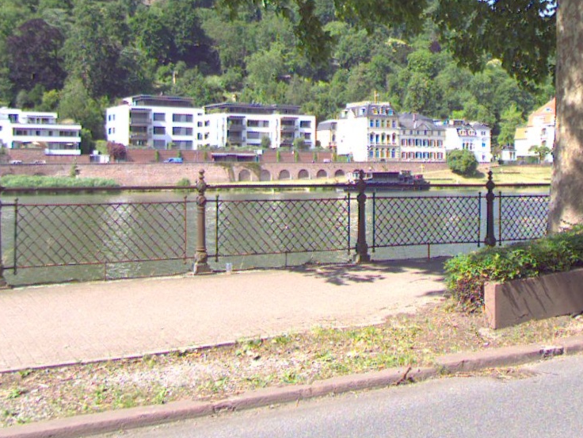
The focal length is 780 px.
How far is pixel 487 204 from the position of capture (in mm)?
12582

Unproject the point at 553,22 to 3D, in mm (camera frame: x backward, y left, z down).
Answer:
(-8833, -3038, -2180)

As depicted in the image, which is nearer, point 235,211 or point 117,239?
point 117,239

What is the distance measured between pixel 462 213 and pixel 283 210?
3.31 m

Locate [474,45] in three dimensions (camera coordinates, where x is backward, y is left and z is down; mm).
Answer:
(-17501, -4207, -3805)

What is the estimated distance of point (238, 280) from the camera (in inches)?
365

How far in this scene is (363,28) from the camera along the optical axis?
1835cm

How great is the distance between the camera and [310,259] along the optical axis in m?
10.9

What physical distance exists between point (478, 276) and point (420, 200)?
188 inches

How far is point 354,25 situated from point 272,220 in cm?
906

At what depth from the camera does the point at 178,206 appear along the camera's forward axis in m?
9.88

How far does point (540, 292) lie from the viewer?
750 centimetres

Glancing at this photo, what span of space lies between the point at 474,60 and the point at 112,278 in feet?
37.5

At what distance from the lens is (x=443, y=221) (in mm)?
12140

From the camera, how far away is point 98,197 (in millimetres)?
9502

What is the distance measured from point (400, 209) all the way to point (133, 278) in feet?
14.4

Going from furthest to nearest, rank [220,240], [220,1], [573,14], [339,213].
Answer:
1. [339,213]
2. [220,240]
3. [220,1]
4. [573,14]

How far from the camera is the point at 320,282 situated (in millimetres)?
9151

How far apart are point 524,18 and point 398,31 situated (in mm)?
3308

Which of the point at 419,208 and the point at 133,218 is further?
the point at 419,208

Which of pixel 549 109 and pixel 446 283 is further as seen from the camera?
pixel 549 109

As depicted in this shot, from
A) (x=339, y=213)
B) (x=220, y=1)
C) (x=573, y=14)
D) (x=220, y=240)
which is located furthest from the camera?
(x=339, y=213)

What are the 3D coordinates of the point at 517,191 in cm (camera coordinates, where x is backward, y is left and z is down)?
(-1289, -377, -44)
